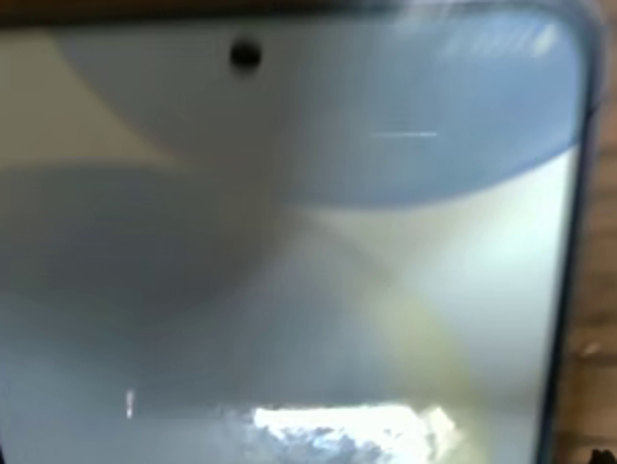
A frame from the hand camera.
### Which is further off, the spot at (527, 1) or the spot at (437, 448)?
The spot at (437, 448)

### Estimate, in the real 3D scene, the distance from the spot at (527, 1) to the spot at (566, 91).
Approximately 1.2 cm

### What's the depth of the spot at (318, 272) in this frame?
Approximately 8.8 cm

### i need the depth for the spot at (548, 343)
Approximately 9.5 cm

### I want to know how far the spot at (437, 448) is from the spot at (318, 272).
Approximately 3.5 cm

### Find the depth of the spot at (566, 91).
Approximately 8.2 cm

### how far away is the spot at (19, 257) from the camera in this shot
Approximately 8.4 cm

### Distance of the spot at (15, 15) from camera < 9.7 cm?
Yes

